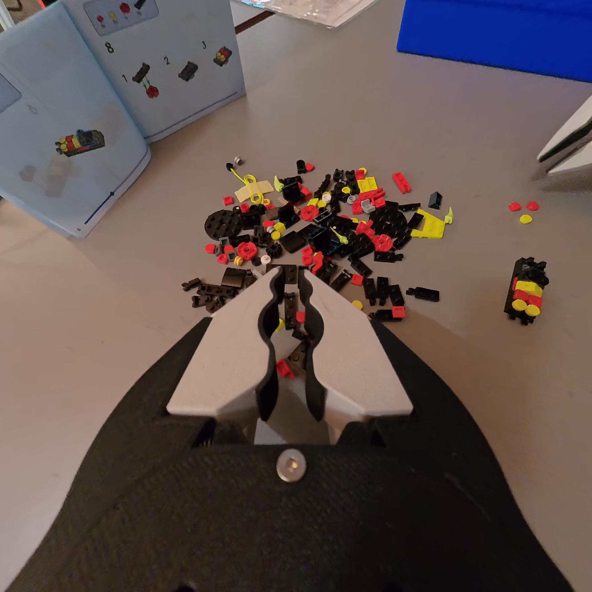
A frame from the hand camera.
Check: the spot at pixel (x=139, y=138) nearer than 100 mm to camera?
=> No.
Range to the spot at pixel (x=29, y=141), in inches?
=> 7 in.
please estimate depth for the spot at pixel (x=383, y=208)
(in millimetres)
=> 218 mm.
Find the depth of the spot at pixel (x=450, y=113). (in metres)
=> 0.28 m.
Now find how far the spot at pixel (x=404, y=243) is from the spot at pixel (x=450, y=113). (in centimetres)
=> 19 cm.
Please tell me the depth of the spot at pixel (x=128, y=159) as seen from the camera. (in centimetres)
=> 23 cm.
